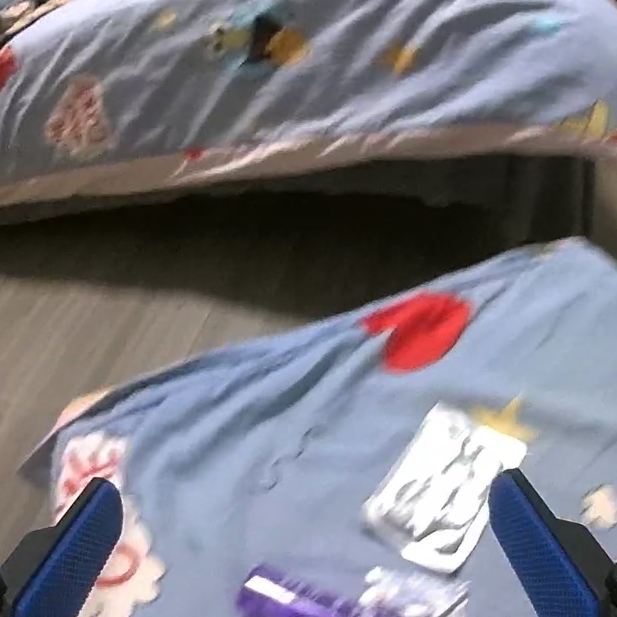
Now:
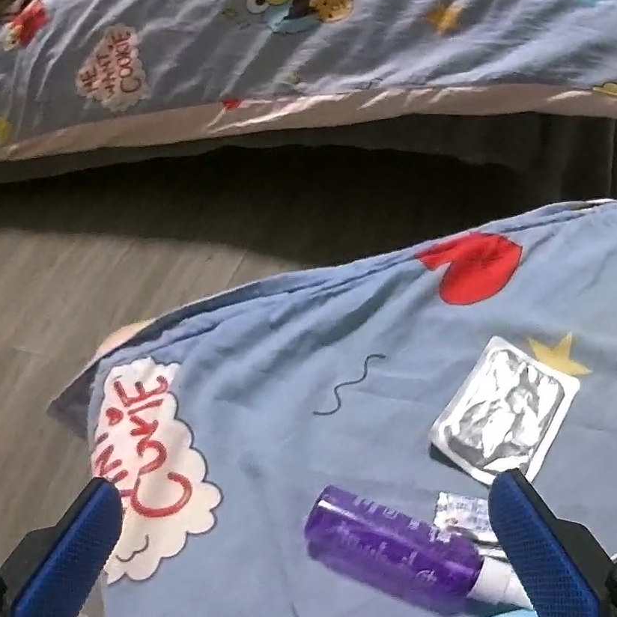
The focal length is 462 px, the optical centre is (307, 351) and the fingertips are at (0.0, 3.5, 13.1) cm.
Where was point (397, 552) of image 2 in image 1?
out of view
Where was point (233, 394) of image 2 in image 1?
[177, 470]
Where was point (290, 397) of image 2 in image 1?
[230, 473]
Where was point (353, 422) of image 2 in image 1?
[289, 497]
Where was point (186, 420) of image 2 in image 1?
[134, 493]
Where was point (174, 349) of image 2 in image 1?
[125, 422]
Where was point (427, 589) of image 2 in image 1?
out of view
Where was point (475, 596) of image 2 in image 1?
out of view
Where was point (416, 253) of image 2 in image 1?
[361, 318]
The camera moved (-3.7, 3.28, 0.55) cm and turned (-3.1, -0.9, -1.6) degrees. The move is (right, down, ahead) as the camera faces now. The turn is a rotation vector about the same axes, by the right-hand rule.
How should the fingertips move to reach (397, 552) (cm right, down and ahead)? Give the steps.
Same point in image 1: out of view, so can't triangulate
Depth ≈ 20.2 cm
Right of the camera ≈ 4.3 cm
Down from the camera ≈ 9.6 cm
From the fingertips = (right, down, depth) - fingertips = (4.3, 9.6, 20.2) - (0.0, 3.5, 13.1) = (4.3, 6.1, 7.1) cm
Between the fingers? no
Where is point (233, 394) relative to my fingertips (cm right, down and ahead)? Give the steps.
Same point in image 1: (177, 470)
Lens distortion: too large to triangulate
Depth ≈ 29.0 cm
Right of the camera = (x - centre x) · depth / focal length = (233 - 307) · 29.0 / 462 = -4.6 cm
Down from the camera = (y - centre y) · depth / focal length = (394 - 351) · 29.0 / 462 = 2.7 cm
From the fingertips = (right, down, depth) - fingertips = (-4.6, 2.7, 29.0) - (0.0, 3.5, 13.1) = (-4.6, -0.8, 15.9) cm
Between the fingers? no
